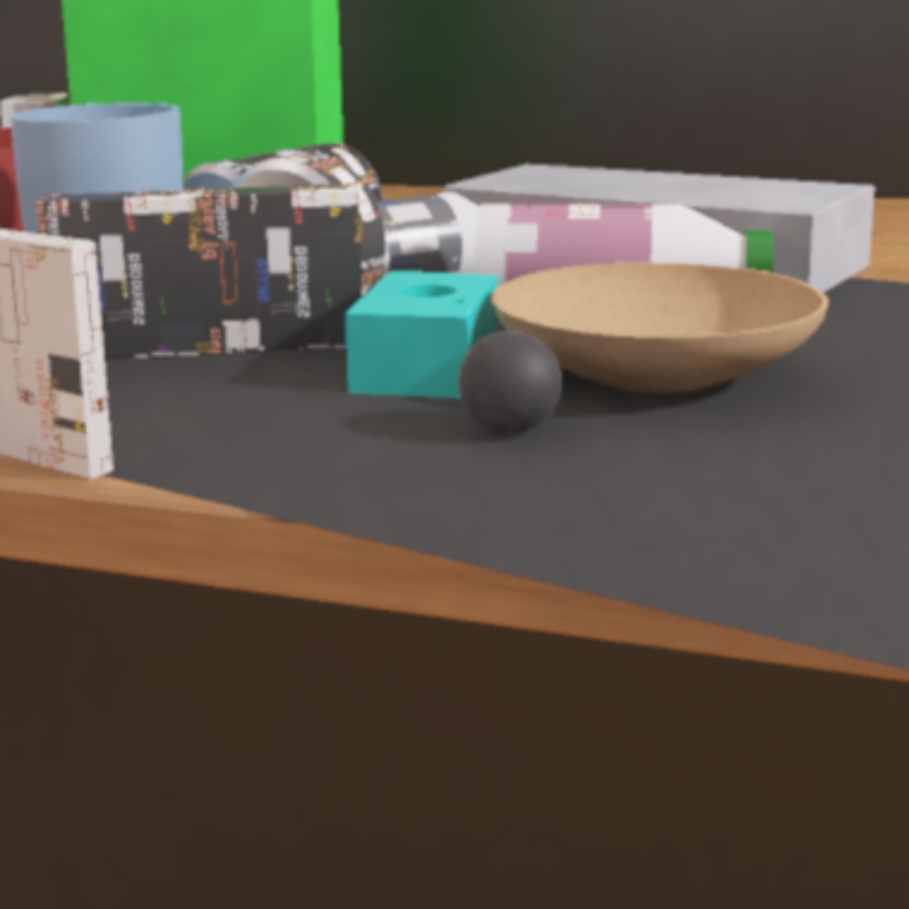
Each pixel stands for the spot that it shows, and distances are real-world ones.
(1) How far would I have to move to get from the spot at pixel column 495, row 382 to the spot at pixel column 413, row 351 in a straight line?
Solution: about 75 mm
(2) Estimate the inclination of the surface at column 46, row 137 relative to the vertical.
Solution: about 0 degrees
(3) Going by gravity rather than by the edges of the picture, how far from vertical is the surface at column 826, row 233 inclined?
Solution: about 0 degrees
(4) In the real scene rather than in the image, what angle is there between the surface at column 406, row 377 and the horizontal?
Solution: about 90 degrees
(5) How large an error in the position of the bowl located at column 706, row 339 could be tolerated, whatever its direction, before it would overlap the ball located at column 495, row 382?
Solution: about 12 mm
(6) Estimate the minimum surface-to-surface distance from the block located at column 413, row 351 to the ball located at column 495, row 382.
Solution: about 28 mm
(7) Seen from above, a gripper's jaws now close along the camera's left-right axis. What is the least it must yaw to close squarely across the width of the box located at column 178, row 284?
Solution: about 83 degrees
